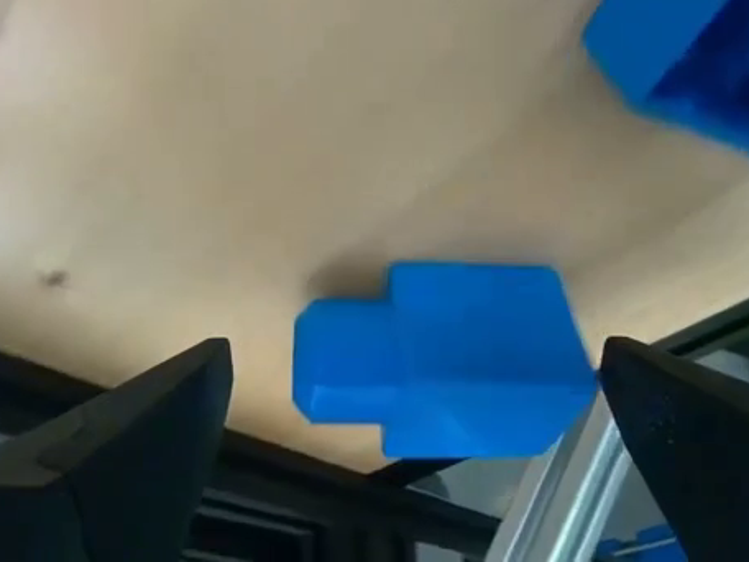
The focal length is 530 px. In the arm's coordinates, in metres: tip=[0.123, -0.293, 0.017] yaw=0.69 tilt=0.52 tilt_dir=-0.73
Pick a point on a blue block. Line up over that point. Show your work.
Blue block: pixel (449, 362)
Spot straight below the gripper: (413, 363)
Error right in the picture ≈ 0.005 m
Error up in the picture ≈ 0.009 m
Picture right, in the arm's axes = (cos(yaw), sin(yaw)) = (cos(0.69), sin(0.69)) = (0.771, 0.637)
Picture up, in the arm's axes = (-sin(yaw), cos(yaw)) = (-0.637, 0.771)
Move = error right · picture right + error up · picture up = 0.005 · (0.771, 0.637) + 0.009 · (-0.637, 0.771) = (-0.002, 0.010) m
Goal = tip + move = (0.123, -0.293) + (-0.002, 0.010) = (0.121, -0.283) m
Length of the move = √((-0.002)² + 0.010²) = 0.010 m
Lined up before the move (within 0.02 m)? 0.010 < 0.02, so yes
